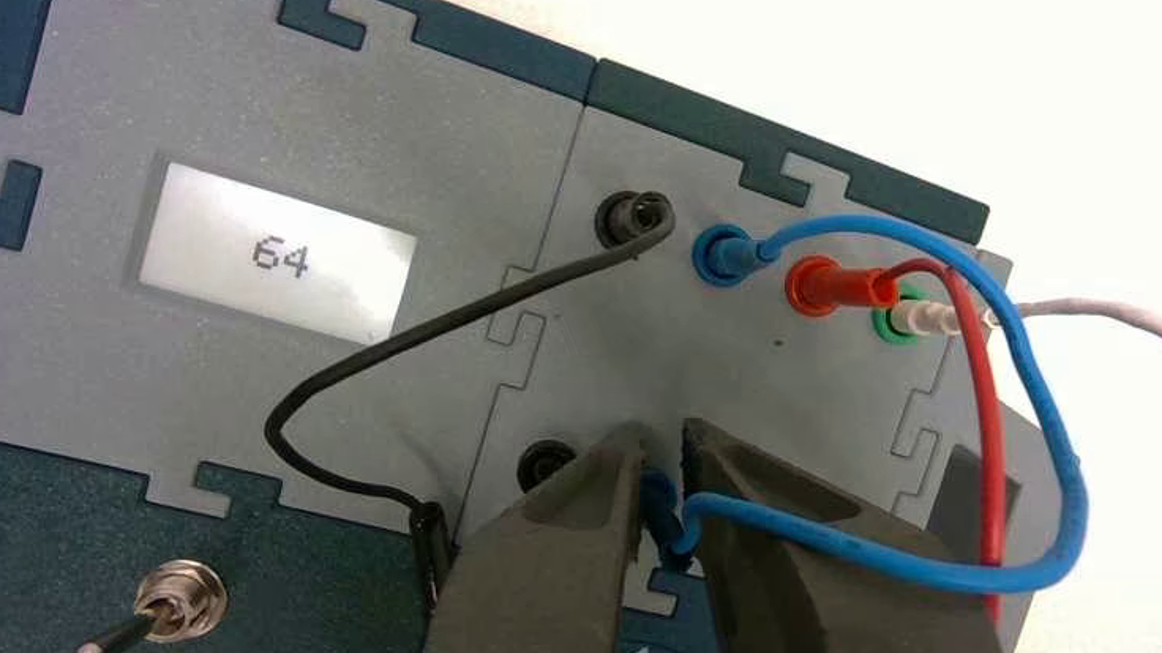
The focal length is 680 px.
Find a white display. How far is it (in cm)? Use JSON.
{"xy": [251, 250], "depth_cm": 13.6}
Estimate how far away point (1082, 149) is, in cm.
17.7
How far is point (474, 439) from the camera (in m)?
0.146
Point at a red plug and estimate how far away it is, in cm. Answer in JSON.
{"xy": [824, 286], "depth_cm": 14.5}
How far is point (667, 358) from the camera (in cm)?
15.1
